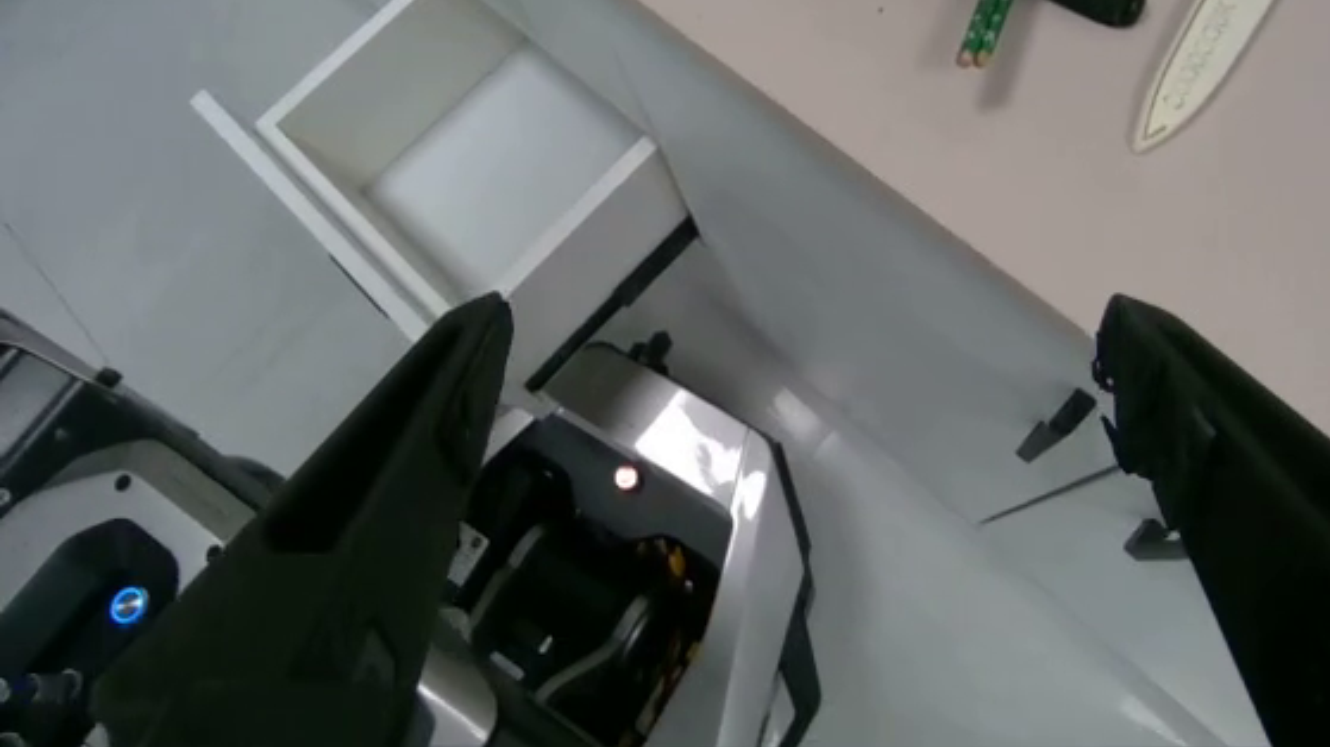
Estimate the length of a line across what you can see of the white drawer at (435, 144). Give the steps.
Actual size ≈ 34.9 cm
Edge pixels: (338, 47), (597, 306)
Apparent size = √((597 - 338)² + (306 - 47)²) = 366 px
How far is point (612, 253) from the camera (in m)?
0.72
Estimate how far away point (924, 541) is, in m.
1.02
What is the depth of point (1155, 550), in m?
0.43
